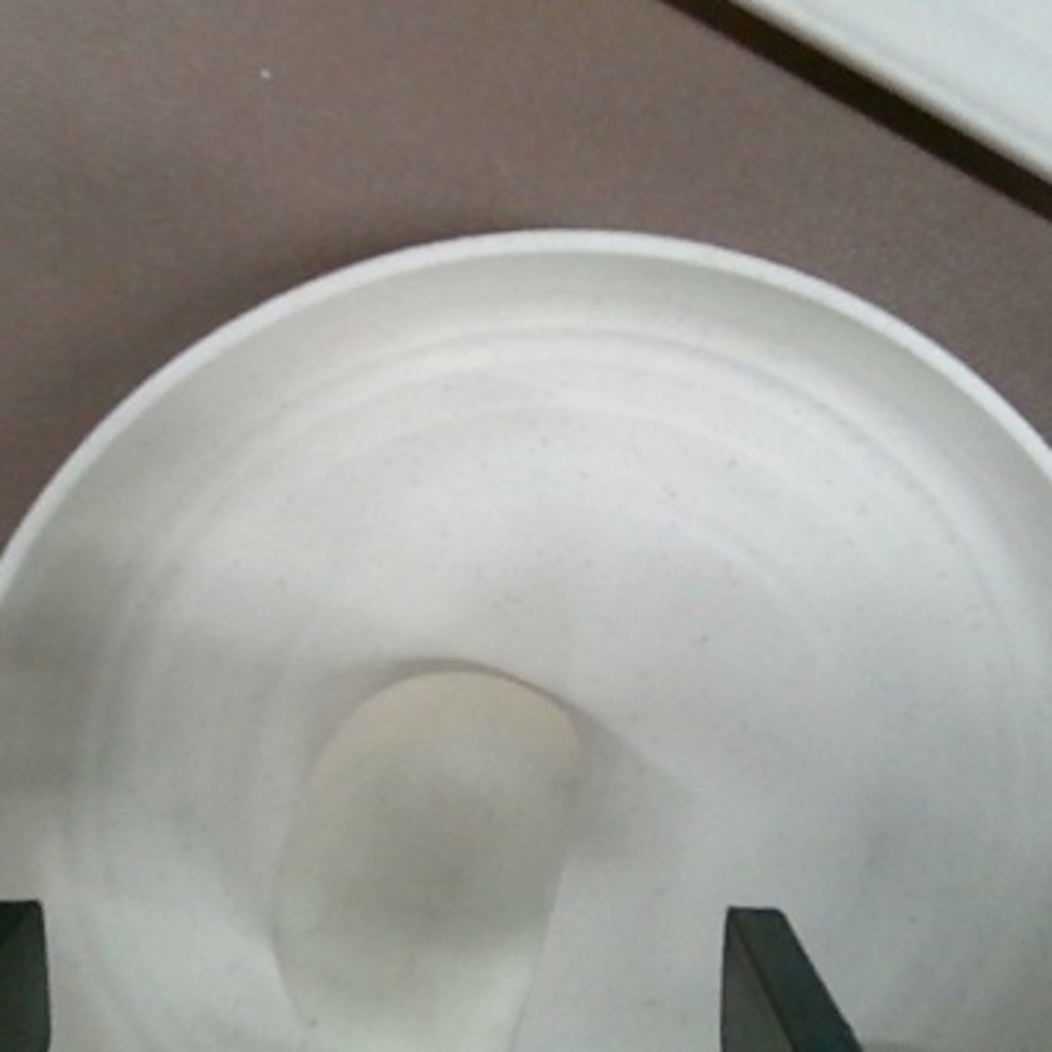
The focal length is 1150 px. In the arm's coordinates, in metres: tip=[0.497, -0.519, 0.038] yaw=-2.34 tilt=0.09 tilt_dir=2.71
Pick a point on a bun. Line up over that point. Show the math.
Bun: at (425, 878)
Spot straight below the gripper: (389, 896)
Offset right in the image ~ 0.006 m
Offset up in the image ~ 0.003 m
Image right, in the arm's axes = (cos(yaw), sin(yaw)) = (cos(-2.34), sin(-2.34)) = (-0.696, -0.718)
Image up, in the arm's axes = (-sin(yaw), cos(yaw)) = (0.718, -0.696)
Move = offset right * image right + offset up * image up = 0.006 * (-0.696, -0.718) + 0.003 * (0.718, -0.696) = (-0.002, -0.006) m
New position = tip + move = (0.497, -0.519) + (-0.002, -0.006) = (0.495, -0.525) m
Distance to move = sqrt((-0.002)**2 + (-0.006)**2) = 0.006 m
Lined up already (within 0.02 m)? 0.006 < 0.02, so yes
